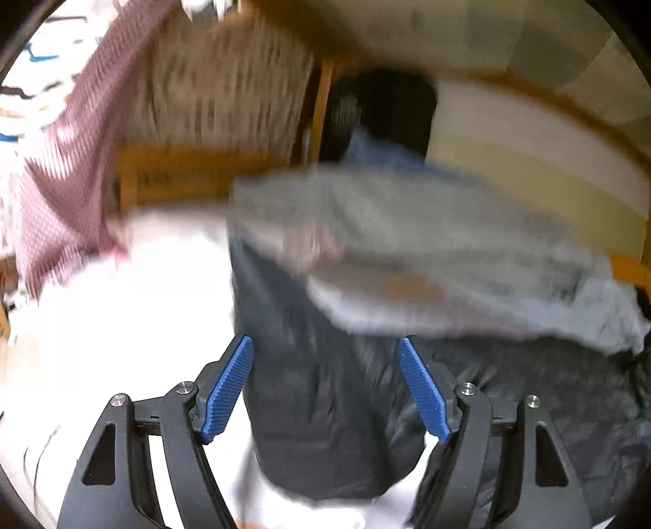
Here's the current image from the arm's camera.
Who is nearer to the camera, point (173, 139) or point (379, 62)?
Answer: point (173, 139)
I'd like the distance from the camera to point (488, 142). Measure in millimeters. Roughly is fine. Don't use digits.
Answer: eight hundred thirty-nine millimetres
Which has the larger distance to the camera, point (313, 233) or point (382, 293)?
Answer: point (313, 233)
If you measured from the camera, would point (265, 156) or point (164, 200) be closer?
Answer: point (164, 200)
